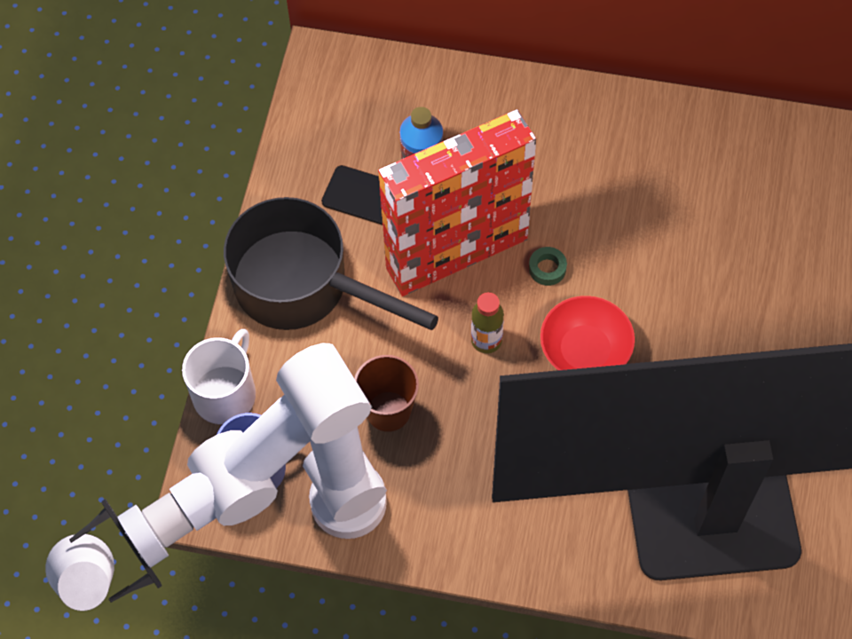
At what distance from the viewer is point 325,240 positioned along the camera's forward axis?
2387 millimetres

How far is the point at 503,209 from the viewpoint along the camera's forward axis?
7.459 ft

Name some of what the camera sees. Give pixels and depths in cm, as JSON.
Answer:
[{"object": "mug", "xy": [220, 378], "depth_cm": 229.5}]

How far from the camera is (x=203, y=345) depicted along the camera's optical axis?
2228 mm

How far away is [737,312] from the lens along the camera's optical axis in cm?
233.5

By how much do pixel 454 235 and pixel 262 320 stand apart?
0.31 metres

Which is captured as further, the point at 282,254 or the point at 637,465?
the point at 282,254

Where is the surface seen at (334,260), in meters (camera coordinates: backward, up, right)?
(-2.378, 0.087, -0.136)

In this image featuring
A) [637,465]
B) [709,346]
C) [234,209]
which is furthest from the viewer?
[234,209]

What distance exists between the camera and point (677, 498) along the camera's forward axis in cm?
220.0

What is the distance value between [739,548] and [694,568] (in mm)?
69

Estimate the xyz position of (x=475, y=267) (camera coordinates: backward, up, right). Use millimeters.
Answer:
(-2374, 77, 73)

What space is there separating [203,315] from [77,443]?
0.37 metres

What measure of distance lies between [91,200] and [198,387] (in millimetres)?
1290

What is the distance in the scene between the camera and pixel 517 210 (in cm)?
229.7

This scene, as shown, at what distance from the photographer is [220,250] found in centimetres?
340.6

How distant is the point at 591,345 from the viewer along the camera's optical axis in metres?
2.31

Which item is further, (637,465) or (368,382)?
(368,382)
